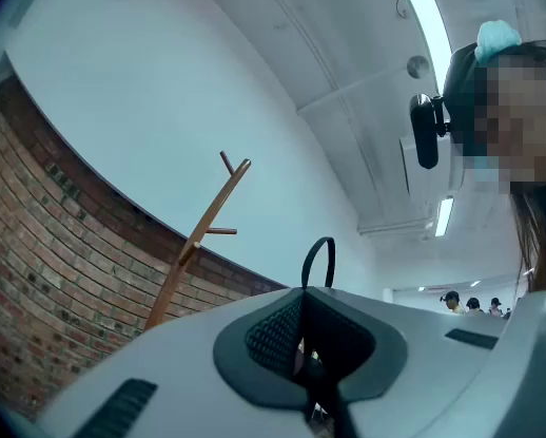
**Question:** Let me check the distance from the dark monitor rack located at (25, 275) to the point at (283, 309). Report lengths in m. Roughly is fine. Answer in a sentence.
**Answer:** I can't tell, because I don't see any dark monitor rack.

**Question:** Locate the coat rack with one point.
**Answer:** (194, 235)

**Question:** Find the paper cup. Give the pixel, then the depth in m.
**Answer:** I don't see a paper cup.

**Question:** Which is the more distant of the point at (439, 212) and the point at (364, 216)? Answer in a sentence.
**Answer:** I'd go with the point at (364, 216).

